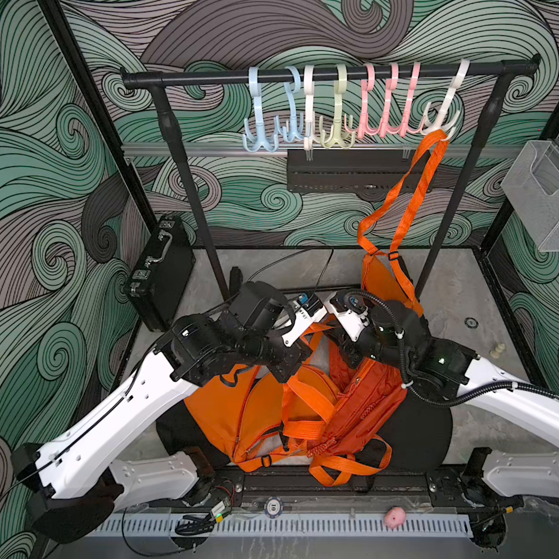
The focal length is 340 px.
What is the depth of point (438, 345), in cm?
54.8
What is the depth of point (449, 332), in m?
1.014
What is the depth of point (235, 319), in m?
0.465
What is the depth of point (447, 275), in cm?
116.4
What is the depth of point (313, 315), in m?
0.565
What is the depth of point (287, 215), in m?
1.184
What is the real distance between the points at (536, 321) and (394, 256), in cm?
52.5
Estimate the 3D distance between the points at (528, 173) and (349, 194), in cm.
50.6
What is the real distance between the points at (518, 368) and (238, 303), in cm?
86.4
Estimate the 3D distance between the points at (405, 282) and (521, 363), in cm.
43.7
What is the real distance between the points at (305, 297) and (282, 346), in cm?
8.9
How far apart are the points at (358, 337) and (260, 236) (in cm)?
72.8
